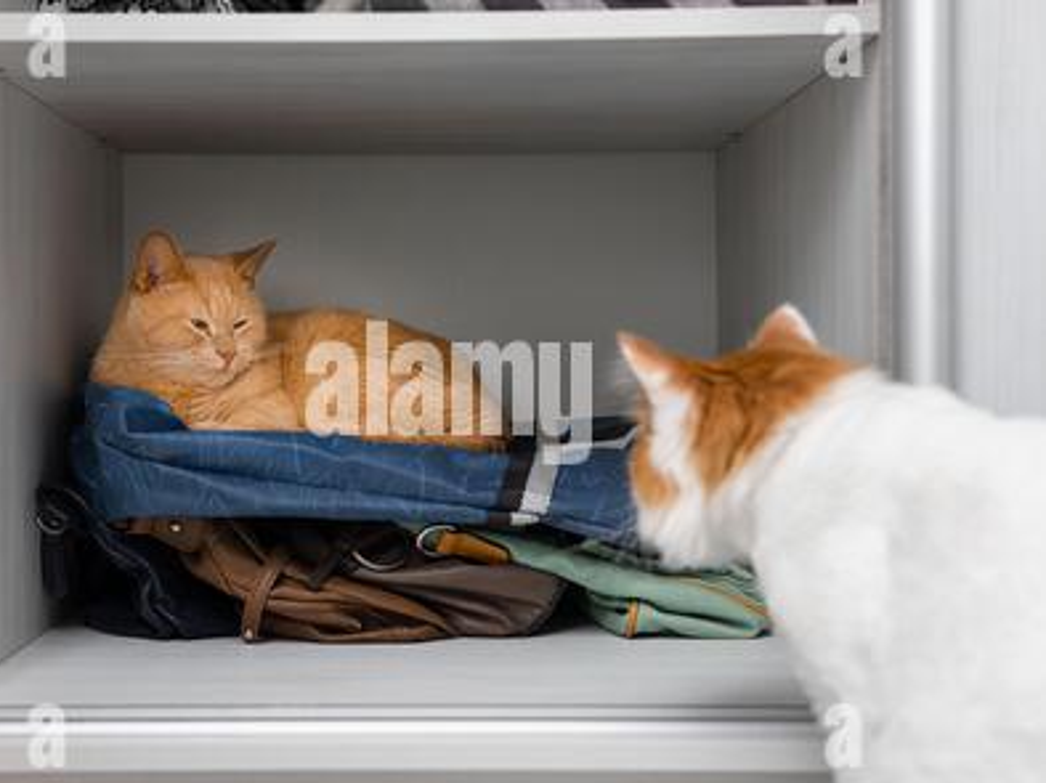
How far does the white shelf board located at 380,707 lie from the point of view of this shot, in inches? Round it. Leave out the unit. 52
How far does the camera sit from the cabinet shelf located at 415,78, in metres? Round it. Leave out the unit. 1.46
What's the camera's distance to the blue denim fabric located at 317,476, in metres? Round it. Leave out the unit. 1.50
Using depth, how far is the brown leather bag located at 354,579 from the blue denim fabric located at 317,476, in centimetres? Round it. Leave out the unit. 10
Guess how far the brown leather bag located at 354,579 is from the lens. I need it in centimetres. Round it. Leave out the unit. 154
